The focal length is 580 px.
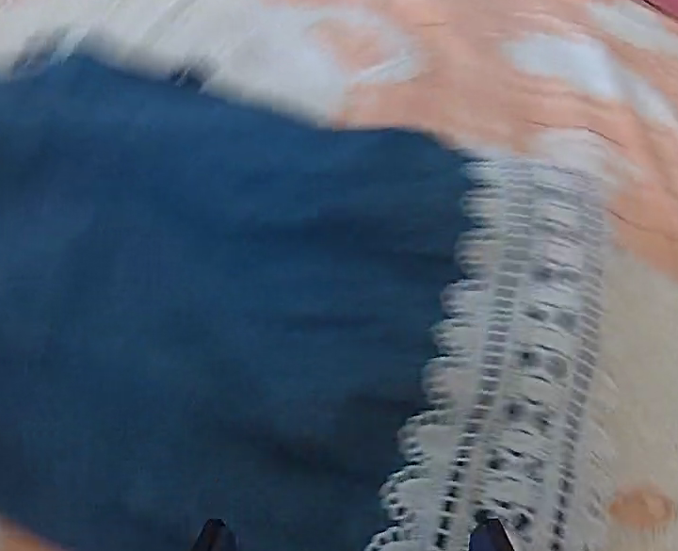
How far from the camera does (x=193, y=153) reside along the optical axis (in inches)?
9.92

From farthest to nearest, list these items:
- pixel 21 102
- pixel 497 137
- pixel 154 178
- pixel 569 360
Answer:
pixel 497 137 → pixel 21 102 → pixel 154 178 → pixel 569 360

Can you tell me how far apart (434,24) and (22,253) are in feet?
1.048

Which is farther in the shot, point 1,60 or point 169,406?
point 1,60

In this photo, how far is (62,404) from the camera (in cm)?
17.5

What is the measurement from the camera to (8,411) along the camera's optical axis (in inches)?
6.73

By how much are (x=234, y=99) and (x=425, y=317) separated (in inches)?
5.95

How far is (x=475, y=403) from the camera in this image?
187 millimetres

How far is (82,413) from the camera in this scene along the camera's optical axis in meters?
0.173

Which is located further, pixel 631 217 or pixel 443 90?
pixel 443 90

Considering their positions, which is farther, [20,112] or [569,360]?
[20,112]

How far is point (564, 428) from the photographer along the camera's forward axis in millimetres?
187

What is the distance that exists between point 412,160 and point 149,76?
0.143m

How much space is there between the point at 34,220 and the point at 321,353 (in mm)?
134

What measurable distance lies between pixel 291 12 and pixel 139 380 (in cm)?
30.1

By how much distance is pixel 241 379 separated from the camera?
187 mm

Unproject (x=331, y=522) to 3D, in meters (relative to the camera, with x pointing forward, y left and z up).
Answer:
(0.158, 0.002, -0.071)

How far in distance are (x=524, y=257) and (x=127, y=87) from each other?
0.676 ft

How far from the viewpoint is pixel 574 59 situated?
400 mm

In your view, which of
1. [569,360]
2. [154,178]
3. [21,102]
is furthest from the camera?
[21,102]

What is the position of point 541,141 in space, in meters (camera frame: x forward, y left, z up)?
(0.316, -0.115, 0.081)

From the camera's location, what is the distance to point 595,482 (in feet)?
0.578

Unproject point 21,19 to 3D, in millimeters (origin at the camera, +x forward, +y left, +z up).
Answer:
(361, 232, 205)
